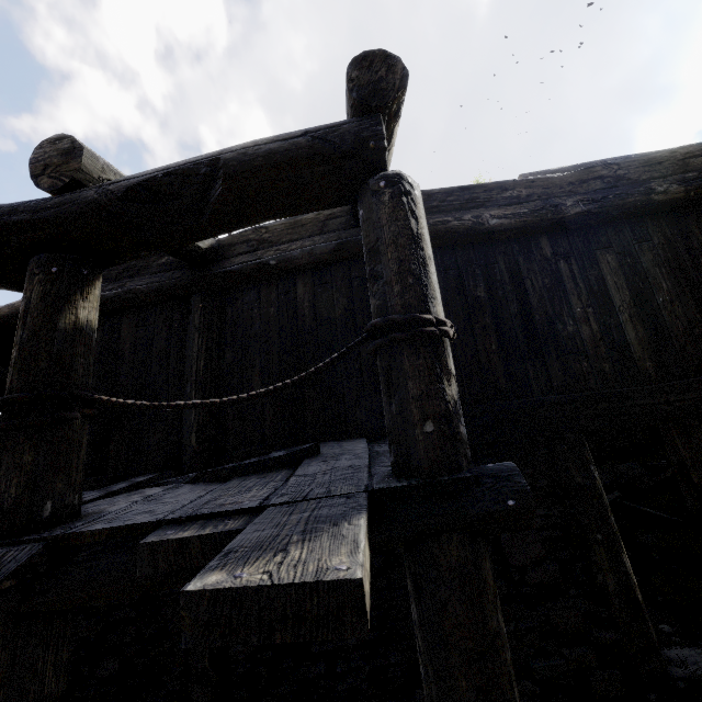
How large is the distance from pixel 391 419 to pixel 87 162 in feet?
9.02

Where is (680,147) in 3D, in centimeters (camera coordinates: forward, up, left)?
(455, 264, -427)

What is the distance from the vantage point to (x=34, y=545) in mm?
1692

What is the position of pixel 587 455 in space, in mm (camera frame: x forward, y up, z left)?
(3713, -1108, -2500)

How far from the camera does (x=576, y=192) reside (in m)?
4.52

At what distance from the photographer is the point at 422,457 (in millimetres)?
1776

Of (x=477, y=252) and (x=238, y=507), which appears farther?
(x=477, y=252)

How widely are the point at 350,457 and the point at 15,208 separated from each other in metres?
2.80

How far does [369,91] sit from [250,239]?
2.89m

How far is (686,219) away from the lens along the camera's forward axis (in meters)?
4.34

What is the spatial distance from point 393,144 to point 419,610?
10.5 ft

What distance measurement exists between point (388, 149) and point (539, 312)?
8.49 ft

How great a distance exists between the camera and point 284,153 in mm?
2186

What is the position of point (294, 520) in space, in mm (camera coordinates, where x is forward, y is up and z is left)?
(1408, -680, 227)

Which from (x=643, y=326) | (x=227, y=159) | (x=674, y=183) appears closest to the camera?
(x=227, y=159)

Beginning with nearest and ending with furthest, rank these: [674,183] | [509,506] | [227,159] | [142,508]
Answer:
[509,506]
[142,508]
[227,159]
[674,183]

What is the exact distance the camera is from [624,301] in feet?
13.6

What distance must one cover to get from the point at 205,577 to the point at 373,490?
85 cm

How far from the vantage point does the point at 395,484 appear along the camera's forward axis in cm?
171

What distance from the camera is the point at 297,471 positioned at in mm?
2334

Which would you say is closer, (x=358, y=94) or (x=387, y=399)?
(x=387, y=399)

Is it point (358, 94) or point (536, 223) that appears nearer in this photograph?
point (358, 94)

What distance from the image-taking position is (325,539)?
3.94ft
